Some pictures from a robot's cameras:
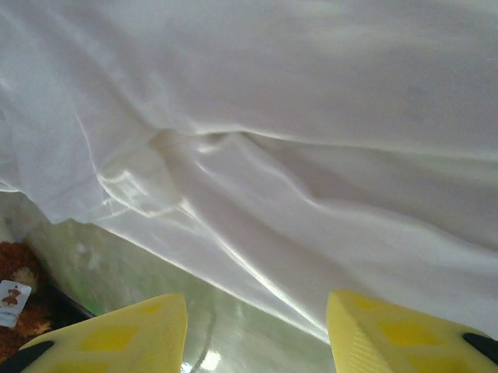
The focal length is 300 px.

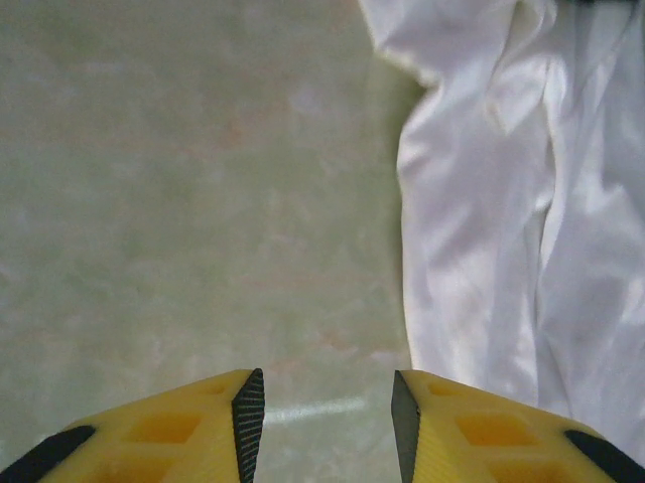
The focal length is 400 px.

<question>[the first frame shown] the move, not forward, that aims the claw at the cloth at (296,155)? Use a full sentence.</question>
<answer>For a straight-on approach to the cloth at (296,155), shift the end effector 0.018 m right and 0.029 m up.</answer>
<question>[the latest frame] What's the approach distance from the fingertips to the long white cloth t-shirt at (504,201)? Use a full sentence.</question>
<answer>The along-axis distance from the fingertips to the long white cloth t-shirt at (504,201) works out to 0.156 m.</answer>
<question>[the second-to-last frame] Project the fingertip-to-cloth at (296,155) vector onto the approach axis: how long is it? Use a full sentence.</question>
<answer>Moving straight along its axis, the tool tip reaches the level of the cloth at (296,155) after 0.057 m.</answer>
